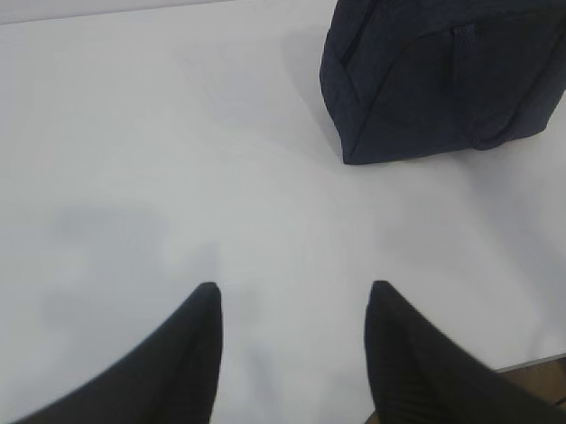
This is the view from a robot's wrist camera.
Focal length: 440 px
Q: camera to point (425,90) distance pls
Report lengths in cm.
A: 31.1 centimeters.
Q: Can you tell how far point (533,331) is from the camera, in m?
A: 0.315 meters.
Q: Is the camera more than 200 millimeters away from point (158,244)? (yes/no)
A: Yes.
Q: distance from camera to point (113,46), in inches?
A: 19.9 inches.
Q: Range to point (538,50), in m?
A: 0.306 meters.
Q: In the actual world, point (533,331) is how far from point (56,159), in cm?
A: 40.9 centimeters.
